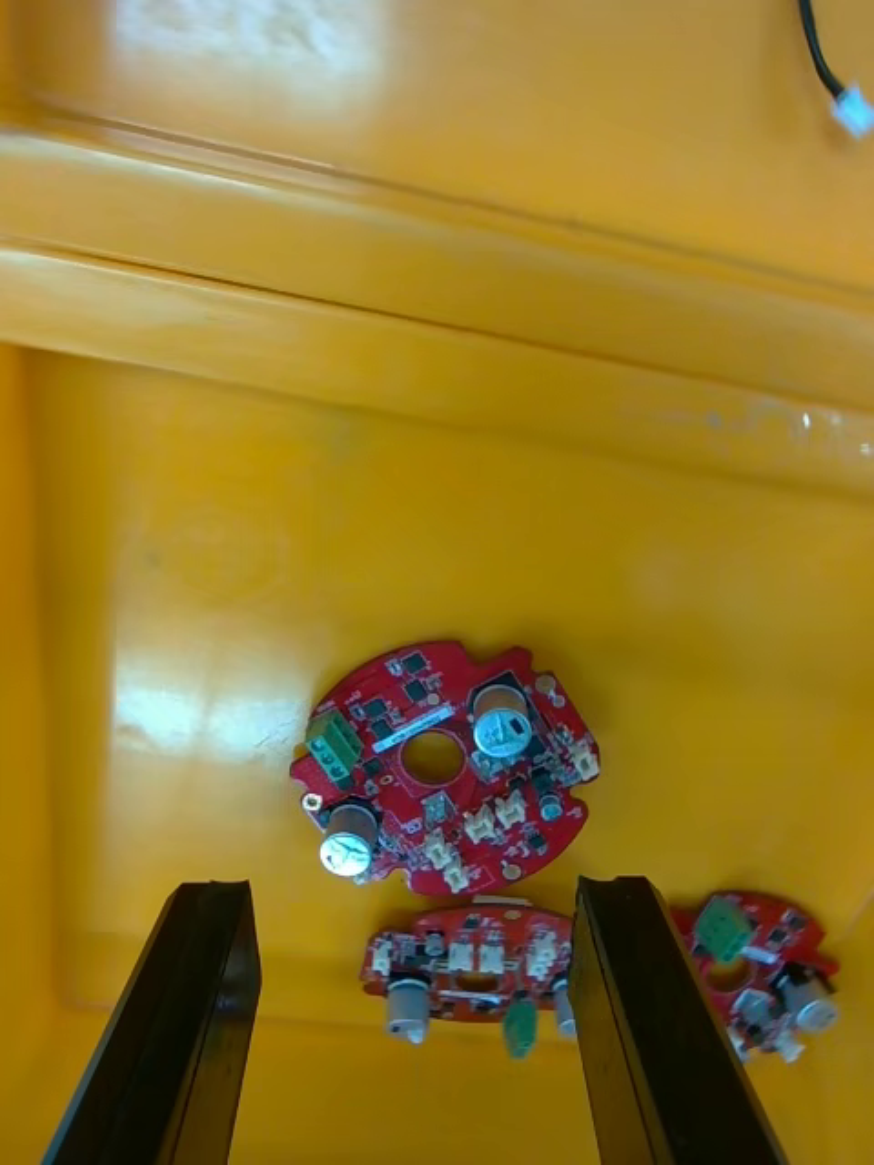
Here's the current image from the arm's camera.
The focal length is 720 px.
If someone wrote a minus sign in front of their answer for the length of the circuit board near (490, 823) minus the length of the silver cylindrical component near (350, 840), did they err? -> yes
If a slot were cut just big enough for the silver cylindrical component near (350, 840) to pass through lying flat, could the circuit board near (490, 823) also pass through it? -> no
